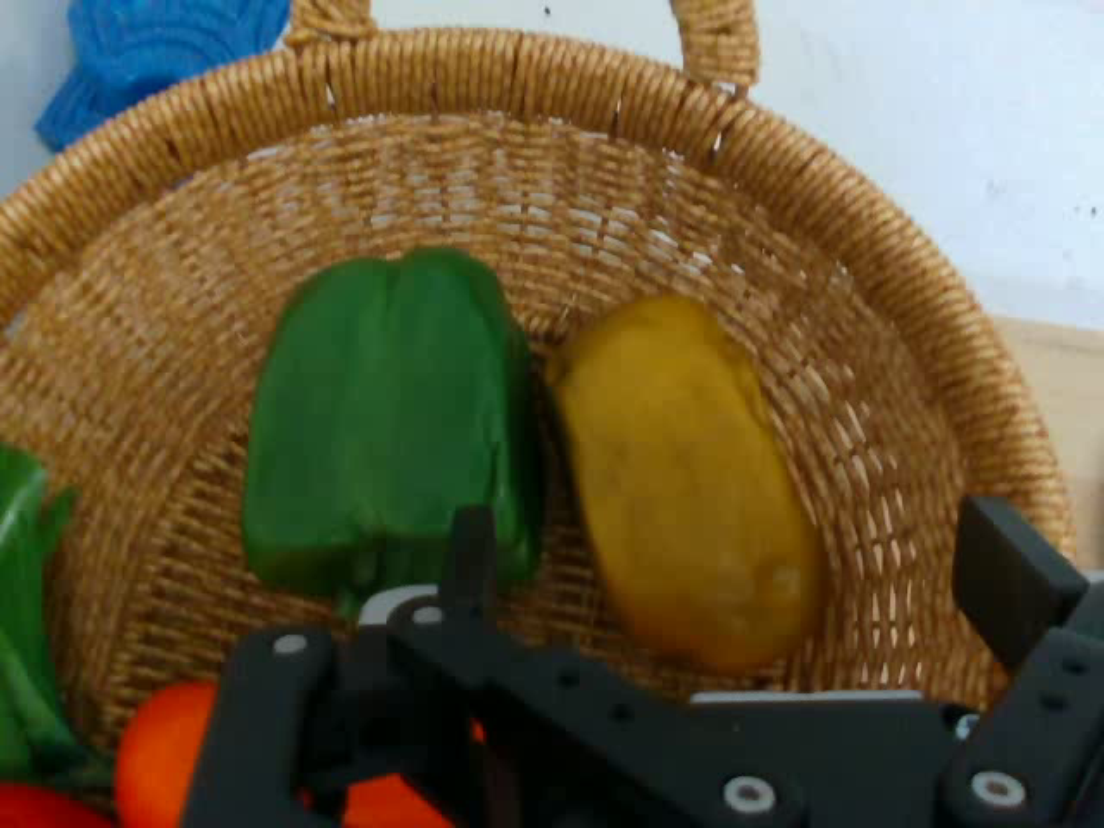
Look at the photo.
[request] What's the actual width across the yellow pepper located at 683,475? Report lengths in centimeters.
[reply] 4.7 centimeters
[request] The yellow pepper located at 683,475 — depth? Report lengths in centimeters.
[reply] 23.1 centimeters
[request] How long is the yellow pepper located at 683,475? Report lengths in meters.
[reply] 0.089 meters
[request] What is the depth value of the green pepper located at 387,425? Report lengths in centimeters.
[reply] 22.5 centimeters
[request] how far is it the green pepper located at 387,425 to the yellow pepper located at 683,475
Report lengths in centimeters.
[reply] 6.6 centimeters
